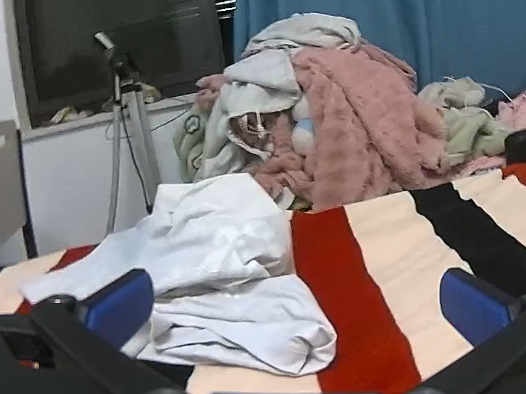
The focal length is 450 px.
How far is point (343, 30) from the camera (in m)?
1.404
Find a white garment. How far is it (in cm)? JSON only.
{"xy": [305, 30], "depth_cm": 142.1}
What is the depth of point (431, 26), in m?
1.783
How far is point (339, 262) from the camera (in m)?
0.595
